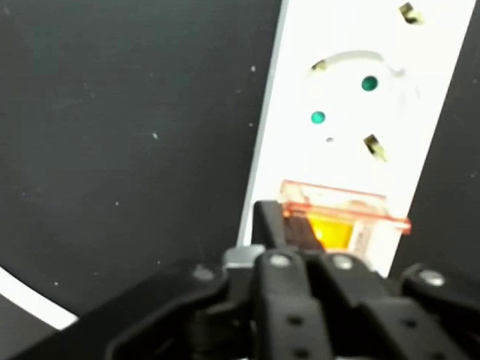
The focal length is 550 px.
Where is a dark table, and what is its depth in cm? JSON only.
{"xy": [88, 71], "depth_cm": 20.8}
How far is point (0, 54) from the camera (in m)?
0.210
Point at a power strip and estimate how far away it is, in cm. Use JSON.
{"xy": [366, 41], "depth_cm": 17.1}
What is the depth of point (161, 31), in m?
0.199
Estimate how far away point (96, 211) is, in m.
0.231
